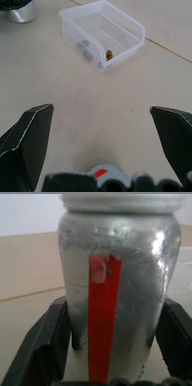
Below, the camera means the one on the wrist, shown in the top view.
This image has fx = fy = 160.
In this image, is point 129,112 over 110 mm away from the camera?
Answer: yes
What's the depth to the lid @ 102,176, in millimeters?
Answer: approx. 147 mm
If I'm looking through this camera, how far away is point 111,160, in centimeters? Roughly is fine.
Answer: approx. 16 cm
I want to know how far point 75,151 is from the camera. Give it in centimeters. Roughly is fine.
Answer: approx. 16 cm
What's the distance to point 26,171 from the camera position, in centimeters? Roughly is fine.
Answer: approx. 6 cm
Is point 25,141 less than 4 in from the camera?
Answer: yes
